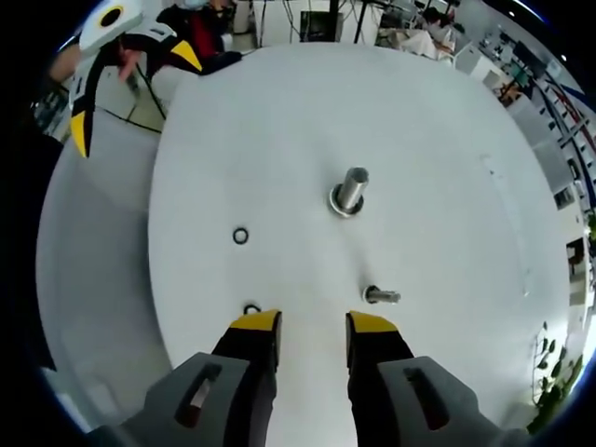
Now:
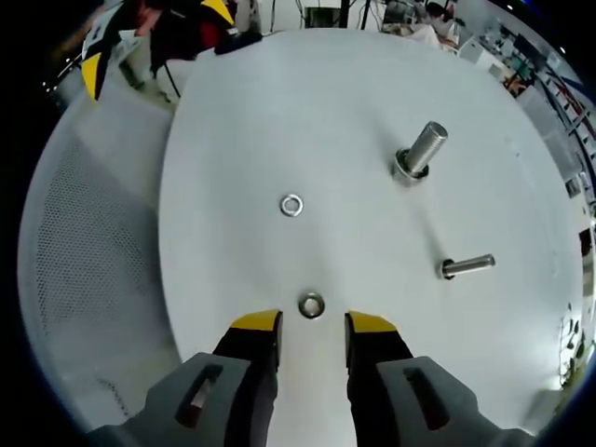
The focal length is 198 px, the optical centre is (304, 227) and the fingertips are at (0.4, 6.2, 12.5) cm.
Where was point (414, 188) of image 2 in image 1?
[348, 221]
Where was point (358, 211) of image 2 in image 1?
[293, 242]
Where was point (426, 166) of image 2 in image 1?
[359, 201]
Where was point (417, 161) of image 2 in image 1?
[348, 200]
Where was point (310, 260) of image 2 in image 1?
[253, 279]
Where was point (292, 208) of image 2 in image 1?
[242, 238]
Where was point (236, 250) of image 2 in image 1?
[201, 269]
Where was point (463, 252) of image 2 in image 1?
[388, 281]
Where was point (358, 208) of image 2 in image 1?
[294, 239]
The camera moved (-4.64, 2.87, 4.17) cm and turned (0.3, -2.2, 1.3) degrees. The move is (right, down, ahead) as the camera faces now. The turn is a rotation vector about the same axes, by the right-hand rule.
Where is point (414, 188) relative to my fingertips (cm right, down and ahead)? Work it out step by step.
Match in image 1: (348, 221)
Lens distortion: too large to triangulate
Depth by eye ≈ 16.0 cm
Right of the camera ≈ 10.1 cm
Down from the camera ≈ -3.6 cm
From the fingertips = (right, down, depth) − fingertips = (10.1, -3.6, 16.0) − (0.4, 6.2, 12.5) = (9.7, -9.8, 3.5) cm
Between the fingers? no
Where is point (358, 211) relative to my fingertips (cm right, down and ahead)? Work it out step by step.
Match in image 1: (293, 242)
Lens distortion: small
With the camera's turn undone = (293, 242) rotated by (-0.3, 2.2, -1.3) degrees = (301, 243)
Shift in x = 301 − 358 = -57 px
Pixels from centre = 301 − 304 = -3 px
Depth = (focal length × move right − pixels from centre × move ahead) / shift = (198 × (-4.64) − (-3) × 4.17) / (-57) = (-918.72 − (-12.51)) / (-57) = -906.21 / (-57) = 15.9 cm
Right of the camera ≈ 4.5 cm
Down from the camera ≈ -1.3 cm
From the fingertips = (right, down, depth) − fingertips = (4.5, -1.3, 15.9) − (0.4, 6.2, 12.5) = (4.1, -7.5, 3.4) cm
Between the fingers? no
